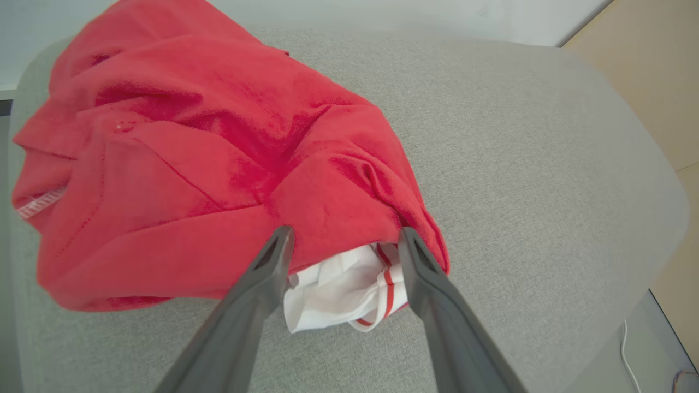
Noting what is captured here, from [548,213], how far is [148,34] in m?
0.357

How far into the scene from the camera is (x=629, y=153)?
35.8 centimetres

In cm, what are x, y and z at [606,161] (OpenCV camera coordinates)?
(33.4, -7.4, 32.9)

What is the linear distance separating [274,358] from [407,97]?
25.8 cm

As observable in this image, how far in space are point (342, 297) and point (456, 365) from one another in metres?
0.082

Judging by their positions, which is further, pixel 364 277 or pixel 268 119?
pixel 268 119

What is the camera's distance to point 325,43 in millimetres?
276

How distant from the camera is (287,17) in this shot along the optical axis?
0.483 meters

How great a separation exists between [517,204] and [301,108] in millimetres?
218

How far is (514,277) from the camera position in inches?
8.80

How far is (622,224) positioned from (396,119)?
294 mm

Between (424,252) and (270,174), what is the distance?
105 millimetres

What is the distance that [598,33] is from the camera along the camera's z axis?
2.369 ft

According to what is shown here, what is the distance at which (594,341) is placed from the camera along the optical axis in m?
0.230

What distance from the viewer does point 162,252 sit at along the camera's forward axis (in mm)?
115

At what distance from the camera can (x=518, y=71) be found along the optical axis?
360mm

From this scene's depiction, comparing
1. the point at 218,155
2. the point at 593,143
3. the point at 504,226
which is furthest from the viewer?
the point at 593,143

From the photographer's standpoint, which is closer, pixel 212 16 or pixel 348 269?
pixel 348 269

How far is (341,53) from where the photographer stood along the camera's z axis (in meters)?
0.275

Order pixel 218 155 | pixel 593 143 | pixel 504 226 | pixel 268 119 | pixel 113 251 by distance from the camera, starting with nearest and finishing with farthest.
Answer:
pixel 113 251, pixel 218 155, pixel 268 119, pixel 504 226, pixel 593 143

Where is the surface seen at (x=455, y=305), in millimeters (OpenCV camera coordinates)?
(30, 24, 74)

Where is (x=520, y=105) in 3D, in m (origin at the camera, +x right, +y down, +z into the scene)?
(0.212, -0.140, 0.322)

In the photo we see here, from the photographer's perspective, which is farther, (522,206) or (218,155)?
(522,206)
